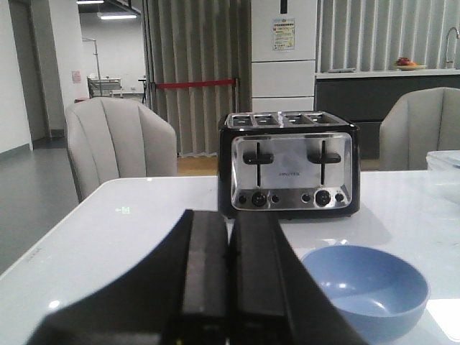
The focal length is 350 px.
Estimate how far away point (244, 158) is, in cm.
61.8
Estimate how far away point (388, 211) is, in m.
0.69
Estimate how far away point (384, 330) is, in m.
0.33
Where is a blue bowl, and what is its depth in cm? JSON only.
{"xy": [377, 291], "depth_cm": 42.5}
